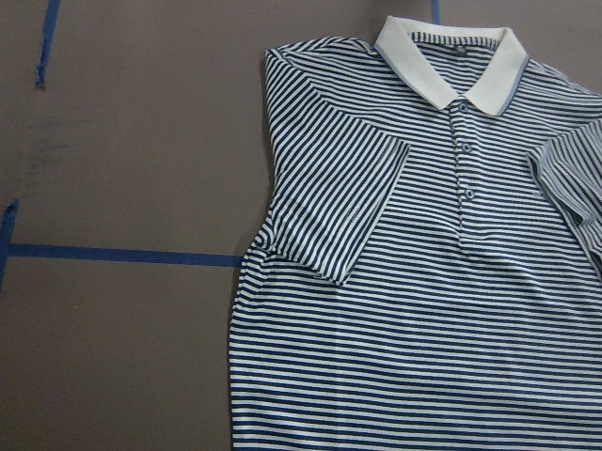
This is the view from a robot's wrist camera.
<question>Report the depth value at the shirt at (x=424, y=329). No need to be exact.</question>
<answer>The shirt at (x=424, y=329) is at a depth of 39cm.</answer>
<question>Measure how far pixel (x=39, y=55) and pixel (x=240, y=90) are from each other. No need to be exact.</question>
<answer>The actual distance between pixel (x=39, y=55) and pixel (x=240, y=90) is close to 18cm.</answer>
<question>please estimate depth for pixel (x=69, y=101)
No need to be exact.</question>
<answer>In this image, the depth of pixel (x=69, y=101) is roughly 39cm.</answer>
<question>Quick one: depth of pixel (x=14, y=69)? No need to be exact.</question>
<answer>Measured from the camera, pixel (x=14, y=69) is 38cm away.</answer>
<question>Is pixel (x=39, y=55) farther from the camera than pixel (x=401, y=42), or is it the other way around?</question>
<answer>Checking pixel (x=39, y=55) against pixel (x=401, y=42), the farther from the camera turns out to be pixel (x=401, y=42).</answer>
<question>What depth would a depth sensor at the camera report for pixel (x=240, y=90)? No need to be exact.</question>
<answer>In this image, the depth of pixel (x=240, y=90) is roughly 42cm.</answer>
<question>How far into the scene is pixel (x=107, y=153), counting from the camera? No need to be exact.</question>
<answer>From where the picture was taken, pixel (x=107, y=153) is about 38cm away.</answer>
